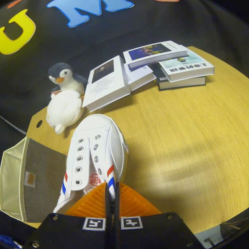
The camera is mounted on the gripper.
Query: How far away does the wooden table at (203, 143) sit from the point where this was shot?
Result: approximately 26.9 centimetres
Query: How far away does the storage box at (30, 183) sit from the point where this was shot?
Result: approximately 20.4 centimetres
Query: How far away does the plush penguin at (65, 96) sit from the point where this was shot?
Result: approximately 42.9 centimetres
